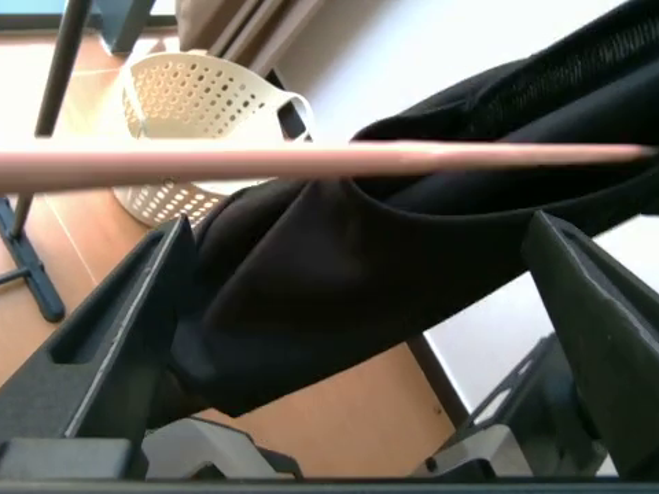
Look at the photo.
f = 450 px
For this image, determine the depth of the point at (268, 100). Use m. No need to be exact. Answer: 1.18 m.
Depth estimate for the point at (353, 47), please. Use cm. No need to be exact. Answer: Its depth is about 134 cm.
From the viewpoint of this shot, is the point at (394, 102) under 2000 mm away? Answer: yes
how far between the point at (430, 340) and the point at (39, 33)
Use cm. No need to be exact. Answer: It's about 151 cm.
